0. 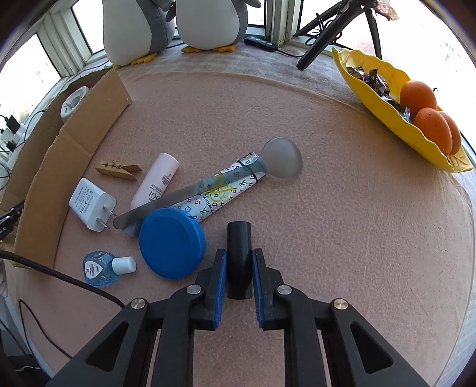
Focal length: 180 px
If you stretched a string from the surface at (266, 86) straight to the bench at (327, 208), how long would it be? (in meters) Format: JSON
{"estimate_m": 0.163}
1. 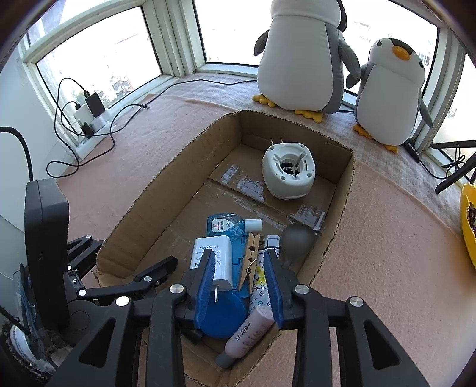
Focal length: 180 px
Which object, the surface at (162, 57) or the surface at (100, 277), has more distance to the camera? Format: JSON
{"estimate": "surface at (162, 57)"}
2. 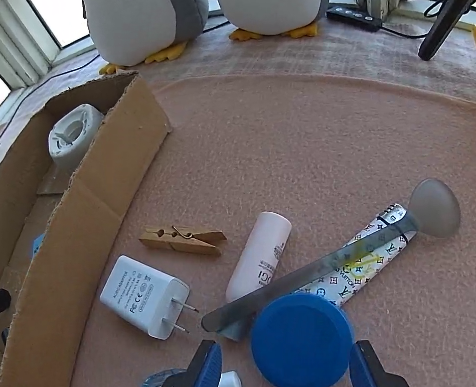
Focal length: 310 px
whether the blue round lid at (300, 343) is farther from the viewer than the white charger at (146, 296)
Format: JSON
{"estimate": false}
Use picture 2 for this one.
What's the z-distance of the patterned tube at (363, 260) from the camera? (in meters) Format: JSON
{"estimate_m": 0.148}
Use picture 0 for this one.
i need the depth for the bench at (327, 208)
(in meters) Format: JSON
{"estimate_m": 0.138}
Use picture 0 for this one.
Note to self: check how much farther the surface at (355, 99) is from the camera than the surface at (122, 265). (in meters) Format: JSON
{"estimate_m": 0.073}
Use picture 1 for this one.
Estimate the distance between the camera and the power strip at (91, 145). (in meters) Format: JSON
{"estimate_m": 0.338}
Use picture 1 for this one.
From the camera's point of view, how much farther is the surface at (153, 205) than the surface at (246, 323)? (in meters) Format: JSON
{"estimate_m": 0.057}
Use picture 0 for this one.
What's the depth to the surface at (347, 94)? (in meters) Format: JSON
{"estimate_m": 0.193}
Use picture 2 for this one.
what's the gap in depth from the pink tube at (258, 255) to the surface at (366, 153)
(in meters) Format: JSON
{"estimate_m": 0.040}
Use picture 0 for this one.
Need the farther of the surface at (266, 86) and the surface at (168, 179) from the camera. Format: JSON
{"estimate": "surface at (266, 86)"}
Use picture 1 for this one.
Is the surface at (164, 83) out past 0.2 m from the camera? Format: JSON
{"estimate": true}
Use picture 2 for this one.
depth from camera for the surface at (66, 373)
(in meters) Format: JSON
{"estimate_m": 0.164}
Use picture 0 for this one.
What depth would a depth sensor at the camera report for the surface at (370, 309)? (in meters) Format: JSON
{"estimate_m": 0.108}
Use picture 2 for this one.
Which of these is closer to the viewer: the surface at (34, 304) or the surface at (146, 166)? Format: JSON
{"estimate": "surface at (34, 304)"}
